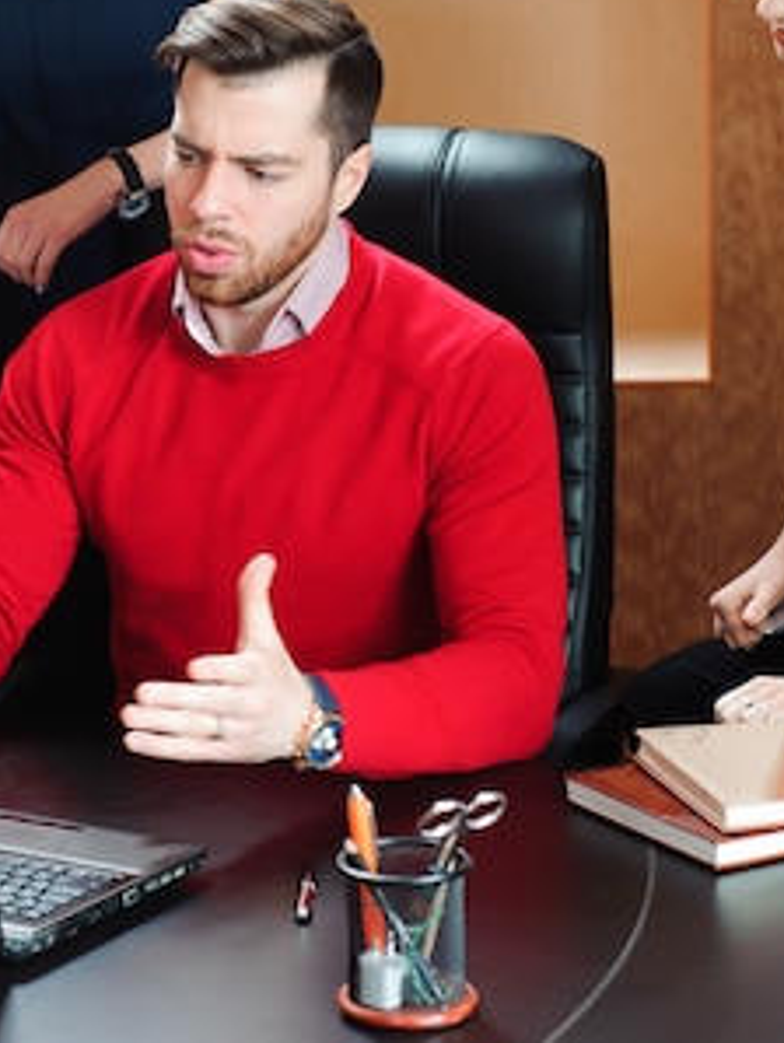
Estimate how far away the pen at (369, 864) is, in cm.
158.9
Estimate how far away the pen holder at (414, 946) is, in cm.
155.7
